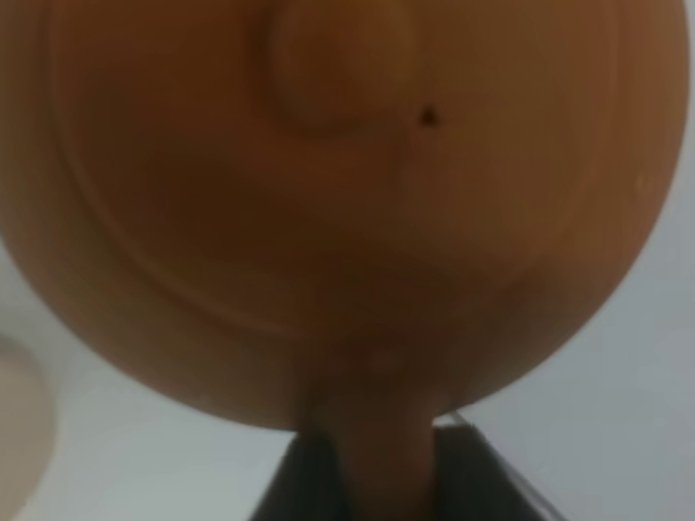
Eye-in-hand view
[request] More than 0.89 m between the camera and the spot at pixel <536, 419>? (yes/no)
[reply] No.
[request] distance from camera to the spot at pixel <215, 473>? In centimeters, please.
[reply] 39.6 cm.
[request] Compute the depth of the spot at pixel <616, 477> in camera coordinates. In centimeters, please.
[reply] 41.3 cm.
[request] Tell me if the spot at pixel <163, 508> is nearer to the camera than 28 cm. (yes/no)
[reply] No.
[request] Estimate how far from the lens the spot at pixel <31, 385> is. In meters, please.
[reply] 0.281 m.
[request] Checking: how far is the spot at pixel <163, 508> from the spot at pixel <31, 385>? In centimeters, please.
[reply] 12.2 cm.
